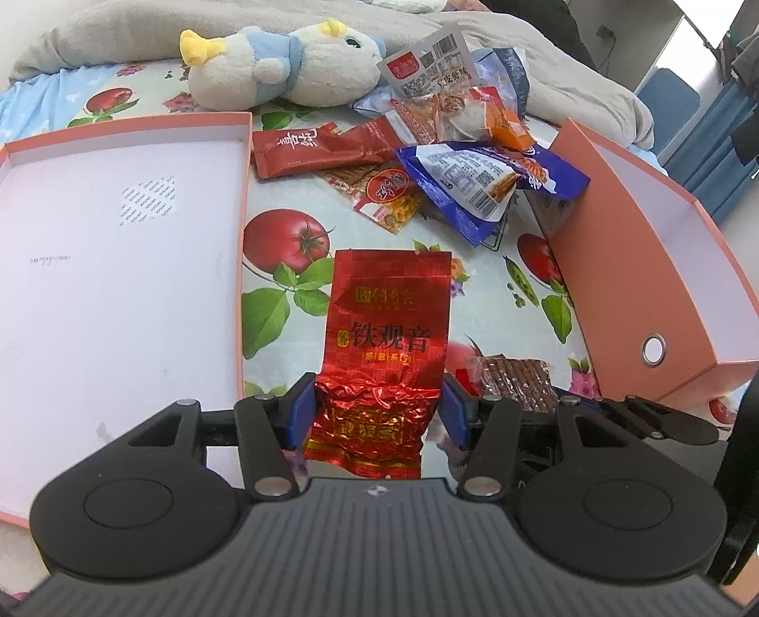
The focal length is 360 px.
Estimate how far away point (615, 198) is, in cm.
26.1
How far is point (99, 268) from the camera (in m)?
0.199
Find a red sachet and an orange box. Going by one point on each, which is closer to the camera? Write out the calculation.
Red sachet: at (380, 378), depth ≈ 14.4 cm
Orange box: at (654, 281), depth ≈ 21.6 cm
Depths: 14.4 < 21.6
Closer to the camera: red sachet
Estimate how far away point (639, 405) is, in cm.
17.4
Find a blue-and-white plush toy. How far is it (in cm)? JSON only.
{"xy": [322, 65], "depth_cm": 31.6}
